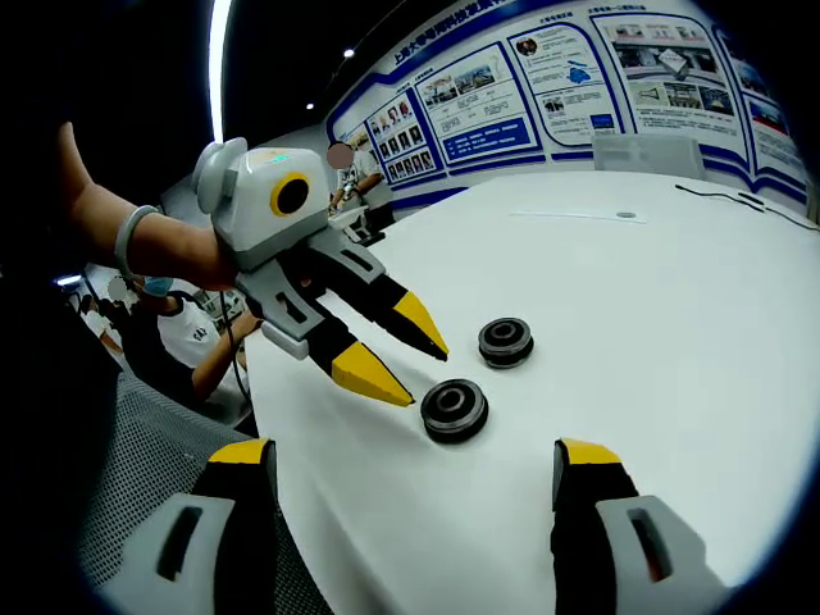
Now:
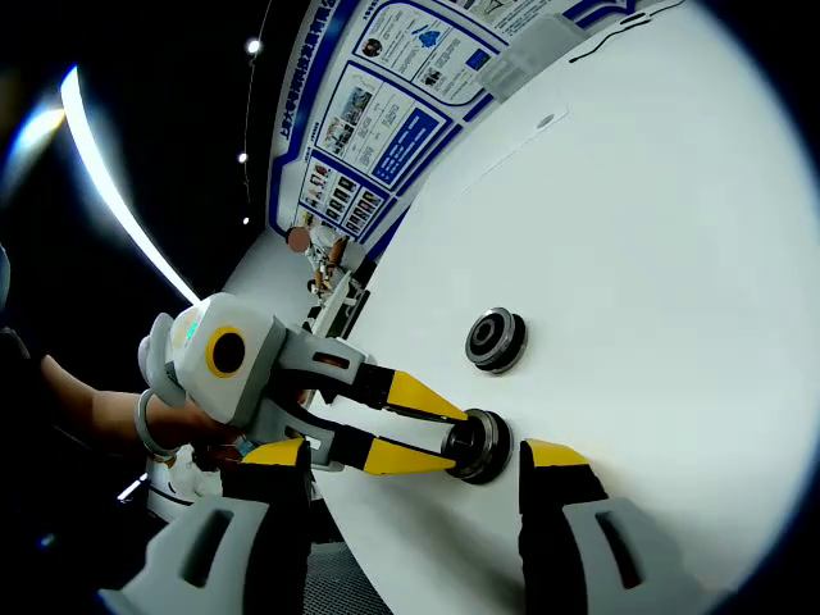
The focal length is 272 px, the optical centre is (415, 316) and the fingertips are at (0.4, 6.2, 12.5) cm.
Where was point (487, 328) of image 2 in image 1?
[507, 330]
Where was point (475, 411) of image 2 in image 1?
[474, 386]
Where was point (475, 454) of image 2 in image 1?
[453, 417]
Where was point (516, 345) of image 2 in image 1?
[521, 355]
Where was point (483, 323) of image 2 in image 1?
[506, 324]
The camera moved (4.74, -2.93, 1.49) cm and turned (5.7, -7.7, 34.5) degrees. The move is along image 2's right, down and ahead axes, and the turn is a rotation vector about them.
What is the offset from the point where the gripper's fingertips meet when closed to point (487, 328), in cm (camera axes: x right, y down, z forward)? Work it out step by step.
In image 1: (507, 330)
Lens distortion: small
Without the rotation = (507, 330) rotated by (-5.7, 7.7, -34.5) degrees = (547, 288)
Parallax in x = 547 - 487 = 60 px
Pixels from centre = 547 - 415 = 132 px
Depth = (focal length * move right - pixels from centre * move ahead) / parallax = (272 * 4.74 - 132 * 1.49) / 60 = (1289.28 - 196.68) / 60 = 1092.6 / 60 = 18.2 cm
Right of the camera ~ 5.0 cm
Down from the camera ~ 0.8 cm
From the fingertips = (right, down, depth) - fingertips = (5.0, 0.8, 18.2) - (0.4, 6.2, 12.5) = (4.6, -5.4, 5.7) cm
Between the fingers? no
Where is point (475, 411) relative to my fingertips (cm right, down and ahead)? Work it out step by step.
In image 1: (474, 386)
Lens distortion: small
Without the rotation = (474, 386) rotated by (-5.7, 7.7, -34.5) degrees = (554, 357)
Parallax in x = 554 - 475 = 79 px
Pixels from centre = 554 - 415 = 139 px
Depth = (focal length * move right - pixels from centre * move ahead) / parallax = (272 * 4.74 - 139 * 1.49) / 79 = (1289.28 - 207.11) / 79 = 1082.17 / 79 = 13.7 cm
Right of the camera ~ 3.3 cm
Down from the camera ~ 5.1 cm
From the fingertips = (right, down, depth) - fingertips = (3.3, 5.1, 13.7) - (0.4, 6.2, 12.5) = (2.9, -1.1, 1.2) cm
Between the fingers? maybe
